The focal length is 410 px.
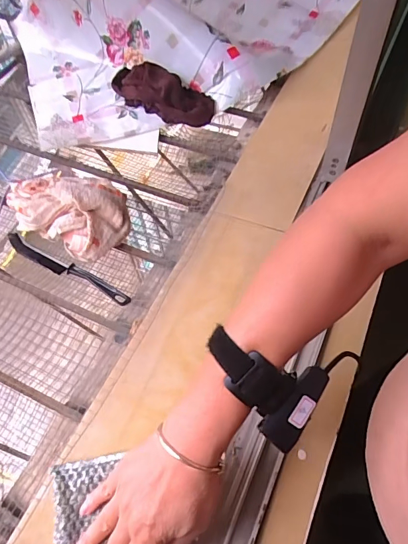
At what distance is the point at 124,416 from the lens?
1.438ft

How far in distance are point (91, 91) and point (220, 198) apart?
1.160ft

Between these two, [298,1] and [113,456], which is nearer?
[113,456]

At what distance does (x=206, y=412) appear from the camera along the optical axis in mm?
313

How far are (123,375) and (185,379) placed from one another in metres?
0.07

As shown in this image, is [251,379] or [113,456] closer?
[251,379]

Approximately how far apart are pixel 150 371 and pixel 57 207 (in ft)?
0.82

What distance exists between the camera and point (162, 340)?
0.48 metres

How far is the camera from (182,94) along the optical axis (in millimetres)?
694

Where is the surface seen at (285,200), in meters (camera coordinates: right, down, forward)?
(0.116, -0.103, 0.592)

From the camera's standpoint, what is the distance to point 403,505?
0.33m

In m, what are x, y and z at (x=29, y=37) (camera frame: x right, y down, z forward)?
(-0.329, -0.443, 0.789)

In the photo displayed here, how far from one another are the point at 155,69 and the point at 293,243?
1.708 ft

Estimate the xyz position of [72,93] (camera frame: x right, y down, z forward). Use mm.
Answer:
(-232, -315, 738)

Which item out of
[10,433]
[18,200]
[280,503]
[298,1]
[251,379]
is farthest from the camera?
[298,1]

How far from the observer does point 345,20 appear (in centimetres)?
84.4

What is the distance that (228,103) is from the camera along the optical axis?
2.301ft

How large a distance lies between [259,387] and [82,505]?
8.61 inches

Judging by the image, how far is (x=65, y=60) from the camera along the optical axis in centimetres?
77.9

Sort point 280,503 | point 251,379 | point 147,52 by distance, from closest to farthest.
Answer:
point 251,379
point 280,503
point 147,52

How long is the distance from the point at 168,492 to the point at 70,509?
124 mm

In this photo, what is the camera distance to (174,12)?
657 millimetres
